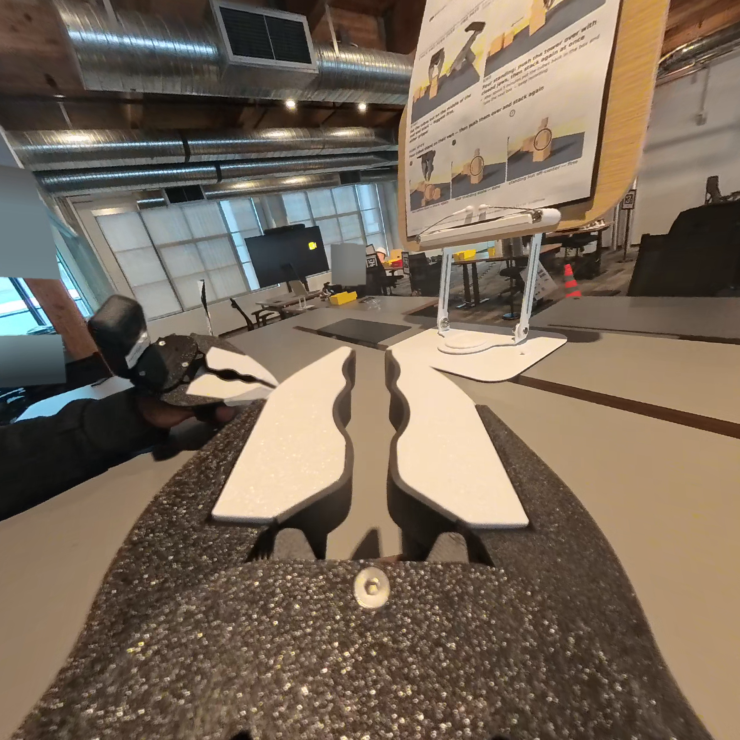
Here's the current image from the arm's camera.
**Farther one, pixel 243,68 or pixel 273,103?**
Pixel 273,103

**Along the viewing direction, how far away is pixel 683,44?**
439.9 cm

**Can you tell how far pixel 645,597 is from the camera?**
14.4 cm

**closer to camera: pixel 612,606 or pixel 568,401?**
Pixel 612,606

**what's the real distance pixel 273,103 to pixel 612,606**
520.8 cm

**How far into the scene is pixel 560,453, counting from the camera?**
23.6 cm

